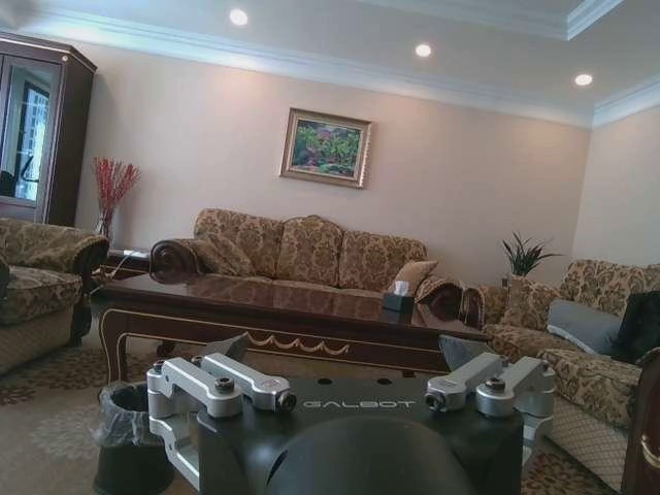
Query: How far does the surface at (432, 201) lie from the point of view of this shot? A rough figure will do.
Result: Roughly 392 centimetres
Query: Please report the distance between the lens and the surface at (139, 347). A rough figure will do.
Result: Roughly 251 centimetres
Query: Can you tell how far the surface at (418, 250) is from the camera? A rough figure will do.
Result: Roughly 361 centimetres
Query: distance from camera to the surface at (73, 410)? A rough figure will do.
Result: Roughly 162 centimetres
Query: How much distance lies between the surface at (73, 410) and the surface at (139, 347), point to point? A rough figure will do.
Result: Roughly 90 centimetres
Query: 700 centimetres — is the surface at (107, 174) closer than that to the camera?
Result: Yes
